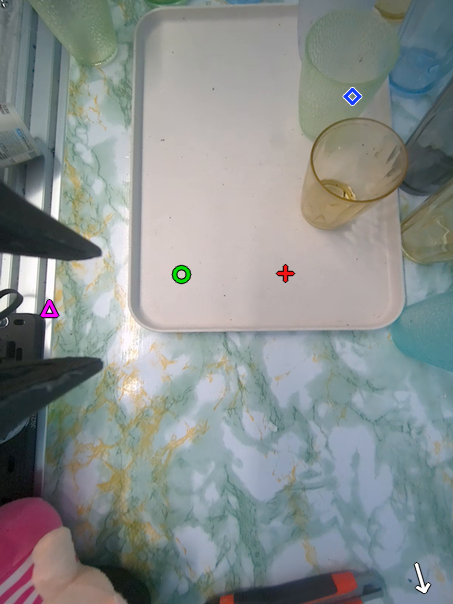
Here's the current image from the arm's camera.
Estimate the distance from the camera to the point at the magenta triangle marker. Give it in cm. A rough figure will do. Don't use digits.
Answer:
twenty-nine centimetres
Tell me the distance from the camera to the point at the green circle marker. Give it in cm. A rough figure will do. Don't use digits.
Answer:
twenty-eight centimetres
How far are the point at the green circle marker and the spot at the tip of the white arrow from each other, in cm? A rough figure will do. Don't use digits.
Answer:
thirty-nine centimetres
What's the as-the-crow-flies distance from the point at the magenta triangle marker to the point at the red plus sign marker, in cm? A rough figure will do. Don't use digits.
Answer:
twenty-five centimetres
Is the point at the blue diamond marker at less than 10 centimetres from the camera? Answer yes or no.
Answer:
no
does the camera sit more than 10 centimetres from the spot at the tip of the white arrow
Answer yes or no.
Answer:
yes
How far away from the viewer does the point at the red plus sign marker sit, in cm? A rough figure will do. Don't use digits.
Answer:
twenty-eight centimetres
